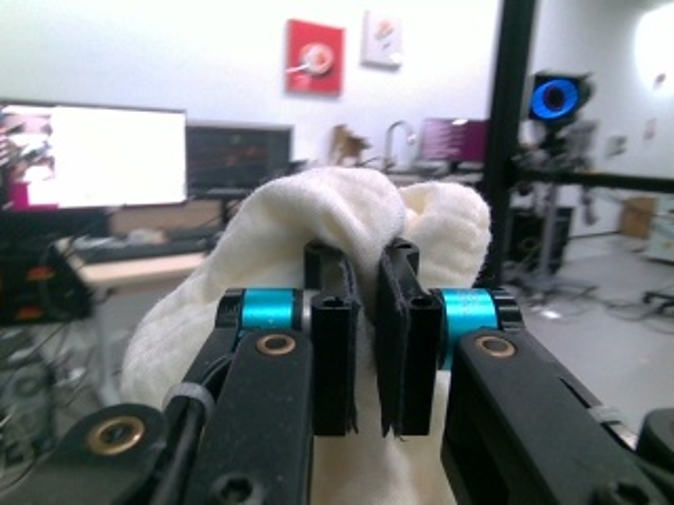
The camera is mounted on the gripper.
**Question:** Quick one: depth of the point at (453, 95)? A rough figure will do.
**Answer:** I'd estimate 13 ft.

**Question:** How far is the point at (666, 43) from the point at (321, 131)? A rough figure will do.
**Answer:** About 13 ft apart.

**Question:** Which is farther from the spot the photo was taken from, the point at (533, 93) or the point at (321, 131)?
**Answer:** I think the point at (321, 131).

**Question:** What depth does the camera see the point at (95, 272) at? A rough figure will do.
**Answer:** The camera is 5 ft from the point at (95, 272).

